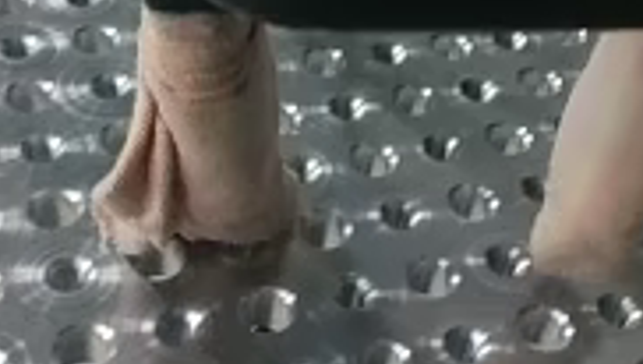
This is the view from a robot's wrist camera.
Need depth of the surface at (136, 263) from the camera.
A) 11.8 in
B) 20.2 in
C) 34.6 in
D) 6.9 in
D
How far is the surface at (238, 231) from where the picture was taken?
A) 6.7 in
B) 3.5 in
A
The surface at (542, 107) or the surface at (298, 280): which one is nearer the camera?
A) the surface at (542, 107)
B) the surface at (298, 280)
B
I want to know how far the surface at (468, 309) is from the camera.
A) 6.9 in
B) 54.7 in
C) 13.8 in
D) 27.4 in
A
